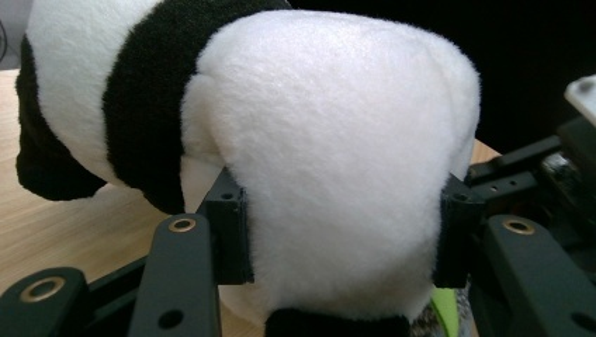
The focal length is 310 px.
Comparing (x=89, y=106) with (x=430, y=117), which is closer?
(x=430, y=117)

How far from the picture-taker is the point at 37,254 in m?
0.179

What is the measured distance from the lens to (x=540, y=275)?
0.177 ft

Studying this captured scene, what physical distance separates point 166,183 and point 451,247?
0.323 ft

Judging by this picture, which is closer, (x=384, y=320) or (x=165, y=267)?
(x=165, y=267)

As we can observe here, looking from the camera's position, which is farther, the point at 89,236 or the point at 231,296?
the point at 89,236

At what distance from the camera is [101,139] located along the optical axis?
11.7 centimetres

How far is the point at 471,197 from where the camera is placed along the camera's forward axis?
7.5 cm

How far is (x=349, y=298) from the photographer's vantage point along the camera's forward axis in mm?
76

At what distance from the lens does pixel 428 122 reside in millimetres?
79

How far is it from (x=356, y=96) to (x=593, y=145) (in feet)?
0.456

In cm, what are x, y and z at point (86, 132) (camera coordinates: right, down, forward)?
(-8.1, -1.4, 11.7)

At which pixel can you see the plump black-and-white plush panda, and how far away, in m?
(331, 162), 0.073 m

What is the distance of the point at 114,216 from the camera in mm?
210

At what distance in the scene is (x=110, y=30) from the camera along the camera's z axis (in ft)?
0.306

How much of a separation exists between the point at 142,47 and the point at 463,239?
106mm

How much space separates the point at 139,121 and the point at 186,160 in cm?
1.9

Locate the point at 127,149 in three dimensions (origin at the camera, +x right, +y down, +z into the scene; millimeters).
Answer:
(-57, -6, 103)
